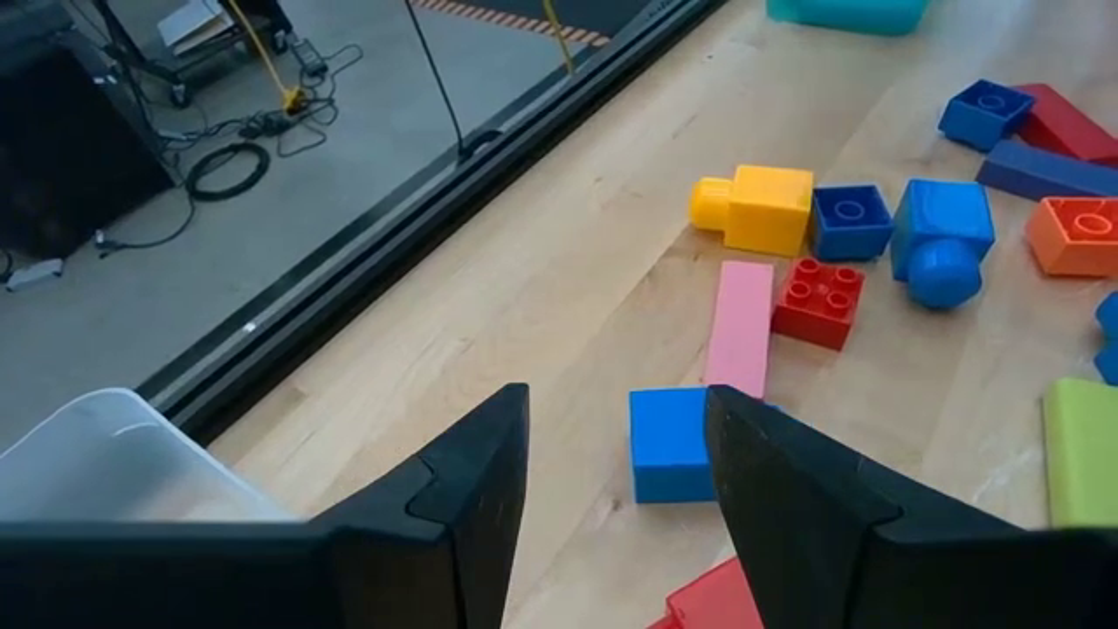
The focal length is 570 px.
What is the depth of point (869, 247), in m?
0.270
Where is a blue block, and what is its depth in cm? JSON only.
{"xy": [673, 448], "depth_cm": 19.5}
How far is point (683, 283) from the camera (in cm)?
28.4
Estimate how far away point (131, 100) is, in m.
1.889
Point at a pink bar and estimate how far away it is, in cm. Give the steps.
Location: (743, 327)
Opposite edges: (711, 324), (770, 331)
Size in the image = √((770 - 711)² + (331 - 324)²) = 59 px
Real size ≈ 2.5 cm
Distance = focal length · real size / size in the image = 570 · 2.5 / 59 = 24.2 cm
